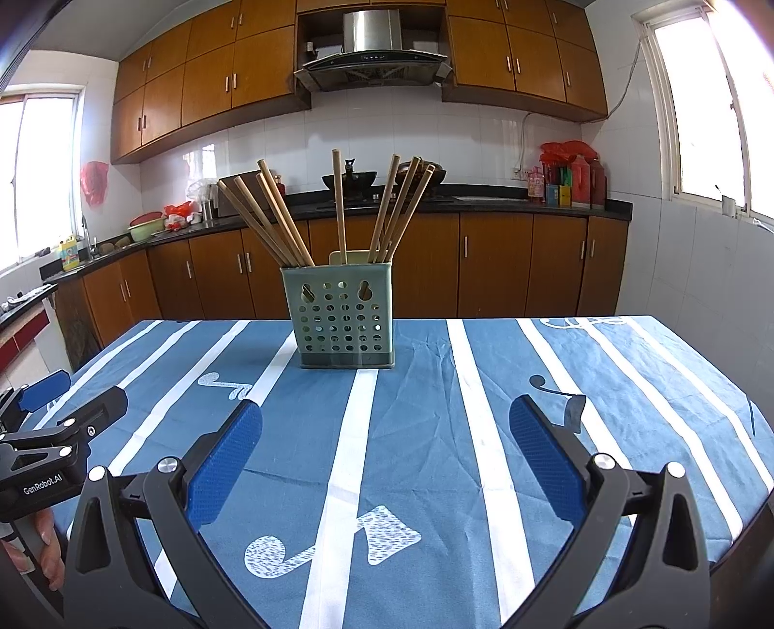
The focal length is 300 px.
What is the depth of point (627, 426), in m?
0.245
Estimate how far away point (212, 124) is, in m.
1.484
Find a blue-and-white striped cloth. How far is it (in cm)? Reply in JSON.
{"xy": [385, 499], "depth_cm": 21.7}
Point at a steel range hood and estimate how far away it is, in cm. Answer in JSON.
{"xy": [375, 57], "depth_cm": 117.8}
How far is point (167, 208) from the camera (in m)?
1.755
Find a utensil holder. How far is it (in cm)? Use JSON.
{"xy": [339, 307], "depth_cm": 36.4}
